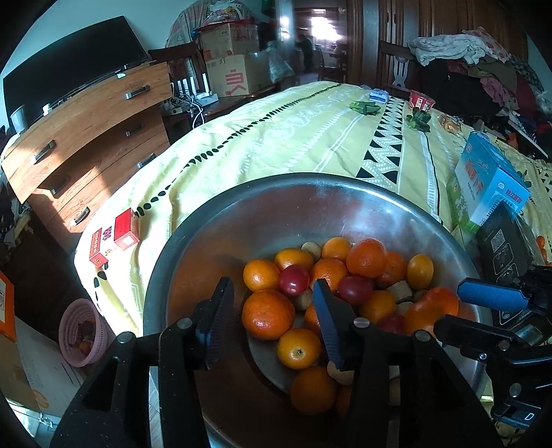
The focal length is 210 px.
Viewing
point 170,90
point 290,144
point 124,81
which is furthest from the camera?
point 170,90

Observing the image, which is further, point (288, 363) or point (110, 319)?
point (110, 319)

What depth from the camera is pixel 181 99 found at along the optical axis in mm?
980

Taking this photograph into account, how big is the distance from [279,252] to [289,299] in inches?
2.04

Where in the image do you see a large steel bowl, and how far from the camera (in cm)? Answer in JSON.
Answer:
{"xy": [193, 262], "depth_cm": 15.7}

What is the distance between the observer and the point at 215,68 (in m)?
1.167

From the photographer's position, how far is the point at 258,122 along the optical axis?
52.7cm

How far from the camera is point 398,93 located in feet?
4.401

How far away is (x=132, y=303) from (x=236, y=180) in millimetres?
242

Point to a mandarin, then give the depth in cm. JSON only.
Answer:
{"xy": [267, 314], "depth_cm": 15.5}

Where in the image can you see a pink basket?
[81,333]

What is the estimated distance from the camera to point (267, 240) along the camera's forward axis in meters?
0.221

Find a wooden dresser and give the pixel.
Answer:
(90, 138)

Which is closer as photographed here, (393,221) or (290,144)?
(393,221)

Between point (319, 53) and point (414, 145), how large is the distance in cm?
233.1

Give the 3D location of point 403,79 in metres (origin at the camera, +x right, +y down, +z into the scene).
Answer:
(1.126, -1.314, 1.250)

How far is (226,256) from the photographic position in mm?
188

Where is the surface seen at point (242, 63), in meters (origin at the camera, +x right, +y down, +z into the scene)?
(-0.229, -1.139, 1.109)

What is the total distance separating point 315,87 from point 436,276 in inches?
40.70

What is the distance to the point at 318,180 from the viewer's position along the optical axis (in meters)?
0.230

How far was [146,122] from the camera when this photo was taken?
800 mm
